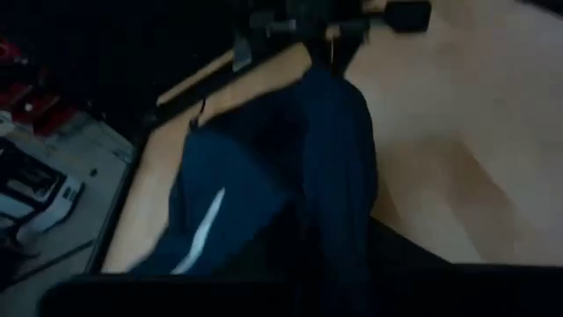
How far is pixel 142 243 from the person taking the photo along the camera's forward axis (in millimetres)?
485

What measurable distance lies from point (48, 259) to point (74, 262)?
49.6cm

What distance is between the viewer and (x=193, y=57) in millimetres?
1108

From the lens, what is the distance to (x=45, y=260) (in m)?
2.61

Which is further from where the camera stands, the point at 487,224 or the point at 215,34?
the point at 215,34

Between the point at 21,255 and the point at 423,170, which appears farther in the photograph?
the point at 21,255

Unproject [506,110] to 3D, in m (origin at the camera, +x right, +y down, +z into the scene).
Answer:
(0.240, -0.054, 0.303)

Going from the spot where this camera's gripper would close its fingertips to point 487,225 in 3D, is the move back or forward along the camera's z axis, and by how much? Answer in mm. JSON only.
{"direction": "forward", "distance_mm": 138}

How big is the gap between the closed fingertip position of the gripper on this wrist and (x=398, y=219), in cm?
21.6

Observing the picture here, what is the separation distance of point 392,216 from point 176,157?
46.6 cm

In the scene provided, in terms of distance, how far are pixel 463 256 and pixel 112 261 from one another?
533 mm

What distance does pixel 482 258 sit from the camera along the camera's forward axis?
23.6cm

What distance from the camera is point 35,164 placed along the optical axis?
2.96 m

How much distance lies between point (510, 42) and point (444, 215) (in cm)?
24.8

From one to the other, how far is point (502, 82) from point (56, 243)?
353.3 cm

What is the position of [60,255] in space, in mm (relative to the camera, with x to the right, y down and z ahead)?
(-2005, 851, 2529)

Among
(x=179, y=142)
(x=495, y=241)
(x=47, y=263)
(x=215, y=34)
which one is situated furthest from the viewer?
(x=47, y=263)

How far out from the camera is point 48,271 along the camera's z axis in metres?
2.47

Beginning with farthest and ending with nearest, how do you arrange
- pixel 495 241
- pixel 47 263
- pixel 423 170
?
1. pixel 47 263
2. pixel 423 170
3. pixel 495 241

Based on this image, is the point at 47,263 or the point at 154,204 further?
the point at 47,263

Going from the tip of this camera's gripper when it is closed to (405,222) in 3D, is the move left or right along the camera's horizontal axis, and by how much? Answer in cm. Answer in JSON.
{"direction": "right", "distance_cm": 11.3}

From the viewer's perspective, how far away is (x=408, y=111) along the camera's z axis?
0.37 m

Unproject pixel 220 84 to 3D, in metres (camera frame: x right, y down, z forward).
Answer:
(-0.153, -0.186, 0.690)

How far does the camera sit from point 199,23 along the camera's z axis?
3.326 feet

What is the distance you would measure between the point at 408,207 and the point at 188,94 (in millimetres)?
628

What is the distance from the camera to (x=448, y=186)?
0.29 metres

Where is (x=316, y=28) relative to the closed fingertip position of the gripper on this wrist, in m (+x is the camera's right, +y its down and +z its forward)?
(0.023, -0.155, 0.181)
